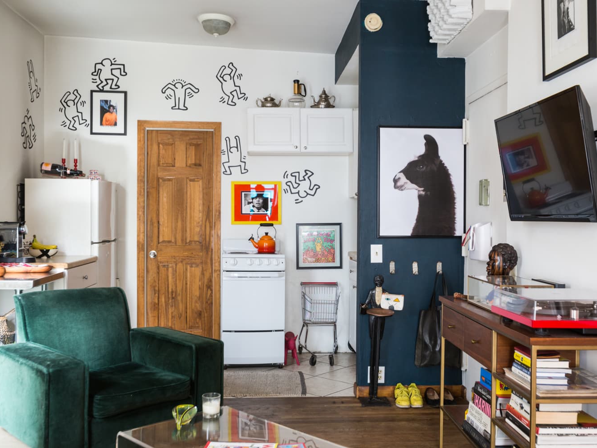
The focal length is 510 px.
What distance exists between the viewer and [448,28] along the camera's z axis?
3.40 m

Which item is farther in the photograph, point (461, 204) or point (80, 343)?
point (461, 204)

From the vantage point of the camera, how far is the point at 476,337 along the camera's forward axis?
2454 mm

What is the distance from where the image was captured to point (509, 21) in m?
2.93

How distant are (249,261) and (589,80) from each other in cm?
311

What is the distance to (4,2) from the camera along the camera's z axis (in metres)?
4.17

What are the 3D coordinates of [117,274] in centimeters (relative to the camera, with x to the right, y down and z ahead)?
(-176, 50, 505)

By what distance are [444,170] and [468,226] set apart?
47 centimetres

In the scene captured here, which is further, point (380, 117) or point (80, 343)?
point (380, 117)

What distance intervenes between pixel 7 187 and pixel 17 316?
190 cm

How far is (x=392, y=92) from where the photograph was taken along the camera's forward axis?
3903mm

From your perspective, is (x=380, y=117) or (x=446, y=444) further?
(x=380, y=117)

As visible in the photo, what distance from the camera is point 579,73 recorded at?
2255 mm

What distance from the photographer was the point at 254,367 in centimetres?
471

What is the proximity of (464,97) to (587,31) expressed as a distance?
5.96ft

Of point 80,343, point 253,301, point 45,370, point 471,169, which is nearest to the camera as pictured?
point 45,370

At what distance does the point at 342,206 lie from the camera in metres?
5.22

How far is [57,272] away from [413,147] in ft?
8.94

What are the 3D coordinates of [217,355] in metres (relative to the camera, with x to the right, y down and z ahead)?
(-0.45, 0.74, 2.90)

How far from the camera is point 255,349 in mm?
4614

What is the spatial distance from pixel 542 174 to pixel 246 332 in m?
3.01

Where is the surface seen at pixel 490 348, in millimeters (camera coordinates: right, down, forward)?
(861, 557, 2278)

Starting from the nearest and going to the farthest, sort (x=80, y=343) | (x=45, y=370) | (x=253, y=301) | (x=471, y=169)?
(x=45, y=370) < (x=80, y=343) < (x=471, y=169) < (x=253, y=301)
